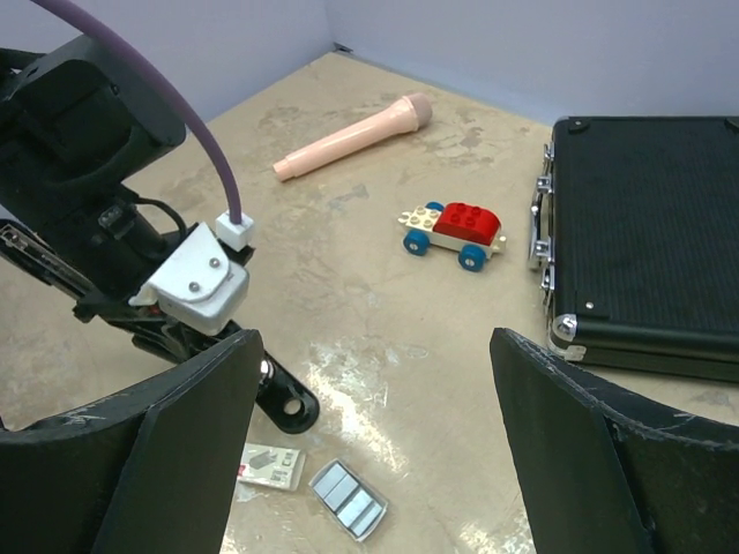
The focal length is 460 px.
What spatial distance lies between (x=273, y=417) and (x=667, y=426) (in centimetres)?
37.5

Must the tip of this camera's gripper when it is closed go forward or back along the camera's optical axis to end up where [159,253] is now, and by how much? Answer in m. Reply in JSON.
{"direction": "forward", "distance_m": 0.160}

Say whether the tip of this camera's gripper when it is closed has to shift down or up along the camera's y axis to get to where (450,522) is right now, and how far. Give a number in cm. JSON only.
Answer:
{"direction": "down", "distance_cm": 15.8}

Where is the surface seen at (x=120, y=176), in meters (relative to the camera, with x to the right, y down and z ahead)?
(-0.153, -0.064, 0.267)

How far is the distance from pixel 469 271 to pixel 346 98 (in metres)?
0.414

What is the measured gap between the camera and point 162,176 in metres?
0.678

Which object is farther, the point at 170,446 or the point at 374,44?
the point at 374,44

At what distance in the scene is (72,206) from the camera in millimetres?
270

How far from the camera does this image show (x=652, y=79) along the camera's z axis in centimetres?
51.5

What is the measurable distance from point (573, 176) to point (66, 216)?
42.9cm

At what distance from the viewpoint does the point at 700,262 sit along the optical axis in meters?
0.366

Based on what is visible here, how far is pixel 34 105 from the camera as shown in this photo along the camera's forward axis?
0.235 meters

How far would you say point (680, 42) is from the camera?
0.474 m

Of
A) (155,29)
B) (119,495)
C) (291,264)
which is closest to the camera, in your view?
(119,495)

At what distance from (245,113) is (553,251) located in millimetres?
576

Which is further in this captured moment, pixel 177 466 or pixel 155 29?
pixel 155 29

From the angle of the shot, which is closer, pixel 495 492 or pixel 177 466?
pixel 177 466

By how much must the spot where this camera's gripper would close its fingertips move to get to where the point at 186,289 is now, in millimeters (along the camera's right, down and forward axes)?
(-109, -15, 111)

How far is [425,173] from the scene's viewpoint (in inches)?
23.05

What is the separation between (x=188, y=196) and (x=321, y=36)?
0.459 m

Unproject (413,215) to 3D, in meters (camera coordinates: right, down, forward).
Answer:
(0.039, -0.076, 0.502)

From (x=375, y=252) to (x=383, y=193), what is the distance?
0.100 m

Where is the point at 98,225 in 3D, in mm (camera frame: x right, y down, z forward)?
(-175, -36, 281)

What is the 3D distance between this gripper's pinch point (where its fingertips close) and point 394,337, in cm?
29.2

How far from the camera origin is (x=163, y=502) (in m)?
0.082

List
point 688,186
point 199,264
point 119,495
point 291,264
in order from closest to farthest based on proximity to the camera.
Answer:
point 119,495, point 199,264, point 688,186, point 291,264

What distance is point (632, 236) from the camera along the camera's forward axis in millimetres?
393
